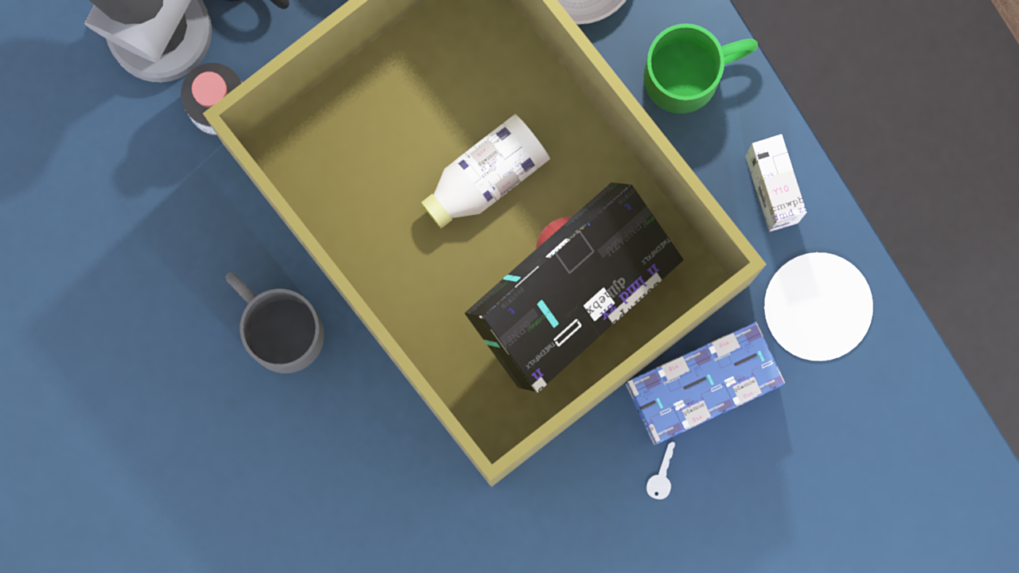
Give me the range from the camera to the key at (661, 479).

3.21 meters.

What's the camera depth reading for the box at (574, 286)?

3.11 meters.

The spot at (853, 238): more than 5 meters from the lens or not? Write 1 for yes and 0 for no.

0

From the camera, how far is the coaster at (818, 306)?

3.22 meters.

